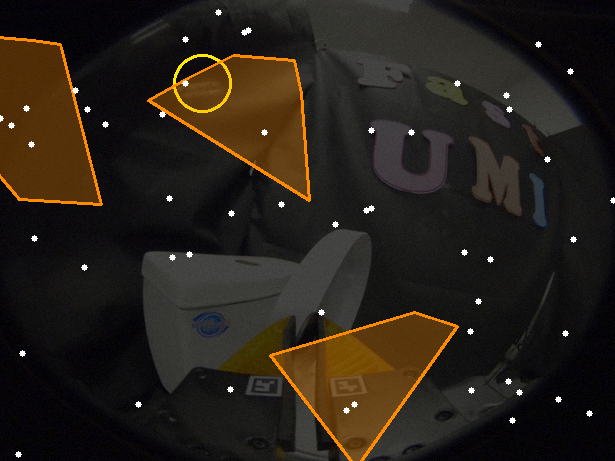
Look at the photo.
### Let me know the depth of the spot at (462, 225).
0.480 metres

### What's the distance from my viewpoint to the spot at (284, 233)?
0.631 metres

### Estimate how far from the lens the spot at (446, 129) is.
0.502 metres

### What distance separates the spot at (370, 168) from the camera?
0.560 metres

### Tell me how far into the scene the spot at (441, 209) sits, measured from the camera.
0.498 metres

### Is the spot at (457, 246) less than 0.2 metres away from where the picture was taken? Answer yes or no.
no

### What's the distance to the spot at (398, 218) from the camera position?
0.533 metres

